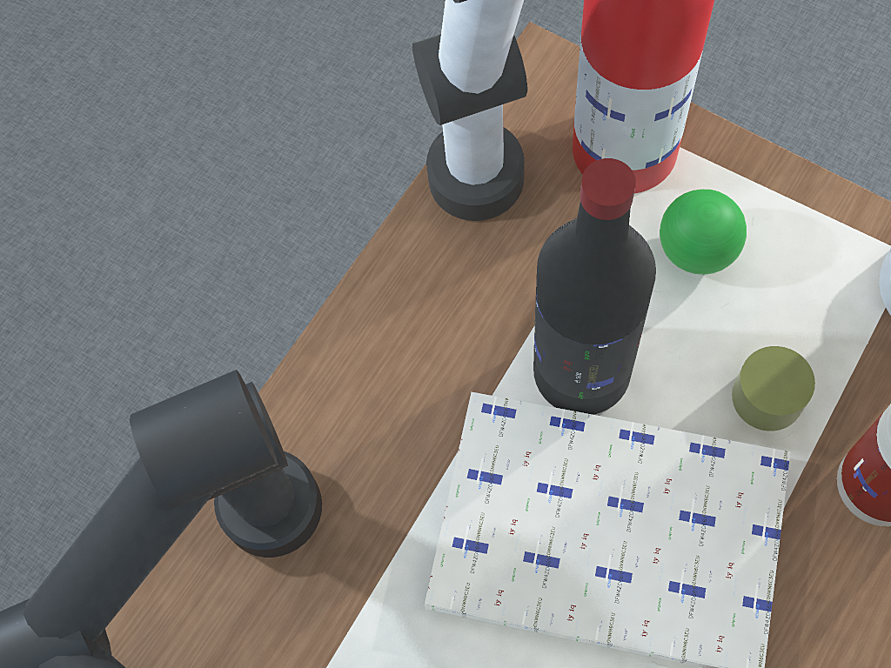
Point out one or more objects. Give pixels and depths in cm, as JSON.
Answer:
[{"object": "bottle", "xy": [592, 296], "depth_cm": 76.3}, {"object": "ball", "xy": [703, 231], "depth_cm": 93.4}]

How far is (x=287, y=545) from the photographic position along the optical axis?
90.1 cm

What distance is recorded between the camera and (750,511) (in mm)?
900

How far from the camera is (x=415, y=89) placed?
1.820 meters

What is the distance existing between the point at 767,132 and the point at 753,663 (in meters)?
1.066

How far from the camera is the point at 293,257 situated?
172.8cm

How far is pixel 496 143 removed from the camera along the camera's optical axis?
3.110ft

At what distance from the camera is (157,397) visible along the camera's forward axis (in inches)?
65.40

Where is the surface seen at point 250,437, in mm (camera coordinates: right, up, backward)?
(-104, -55, -661)

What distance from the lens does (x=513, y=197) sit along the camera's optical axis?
3.307 ft

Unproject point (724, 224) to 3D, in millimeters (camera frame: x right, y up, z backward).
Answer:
(211, 82, -935)

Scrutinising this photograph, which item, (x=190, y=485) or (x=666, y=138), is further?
(x=666, y=138)

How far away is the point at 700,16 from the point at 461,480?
36.9 centimetres

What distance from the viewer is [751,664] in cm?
86.0

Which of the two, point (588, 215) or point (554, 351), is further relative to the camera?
point (554, 351)

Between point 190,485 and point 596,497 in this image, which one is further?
point 596,497

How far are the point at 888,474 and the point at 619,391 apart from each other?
20.3cm

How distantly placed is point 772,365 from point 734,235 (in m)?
0.103
